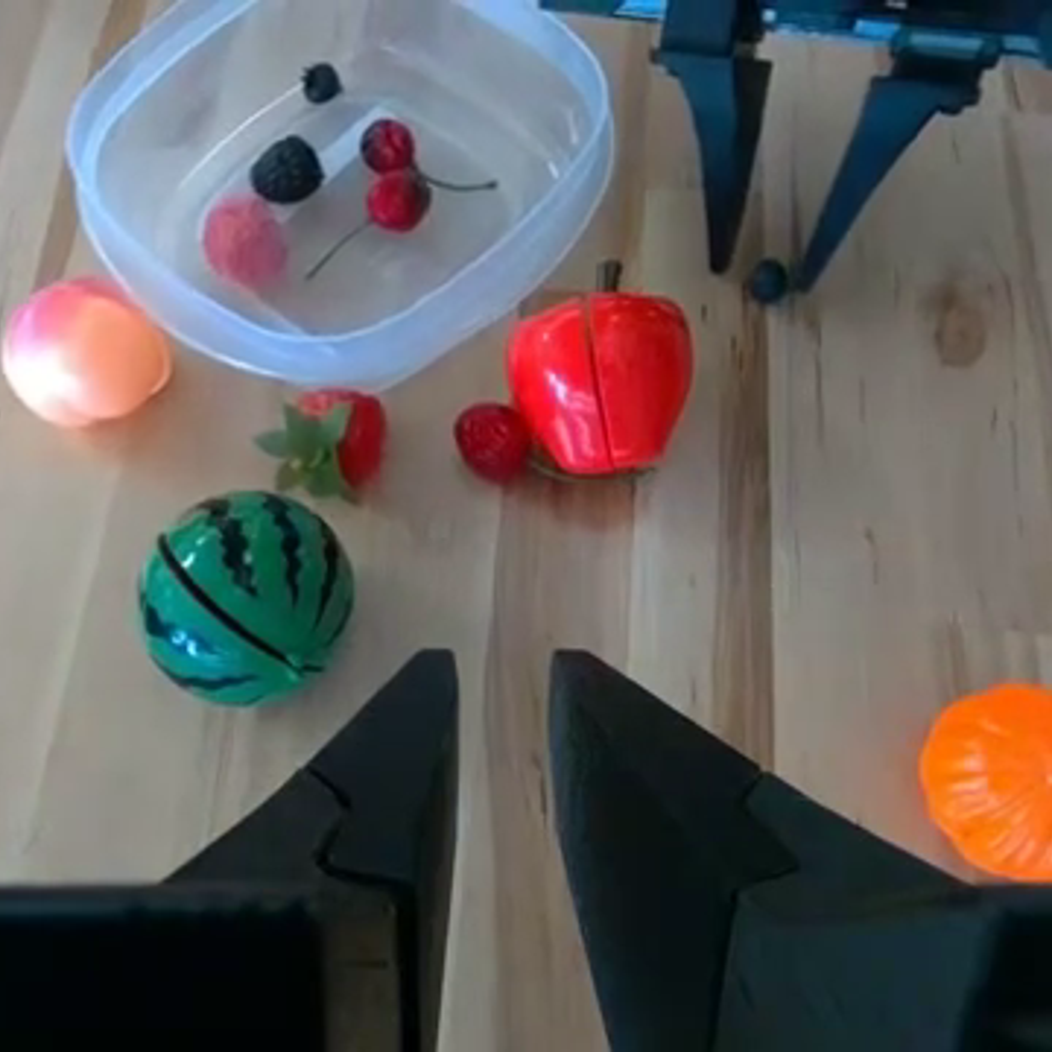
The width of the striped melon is 60 millimetres.
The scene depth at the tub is 371 millimetres.
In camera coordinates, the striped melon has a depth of 250 millimetres.
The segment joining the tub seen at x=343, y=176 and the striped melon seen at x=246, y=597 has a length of 199 millimetres.
